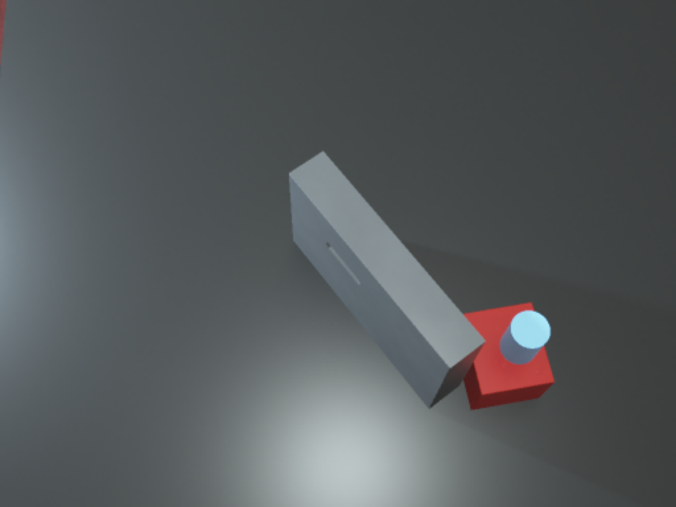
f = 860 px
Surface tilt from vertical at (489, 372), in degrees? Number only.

90

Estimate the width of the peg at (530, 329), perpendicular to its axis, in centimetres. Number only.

3.1

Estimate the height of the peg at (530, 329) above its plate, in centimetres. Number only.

4.6

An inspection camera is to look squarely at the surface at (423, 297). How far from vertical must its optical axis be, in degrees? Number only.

0

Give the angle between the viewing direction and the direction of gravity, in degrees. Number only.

23

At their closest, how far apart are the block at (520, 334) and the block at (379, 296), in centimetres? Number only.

0.5

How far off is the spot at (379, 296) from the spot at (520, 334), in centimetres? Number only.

11.5

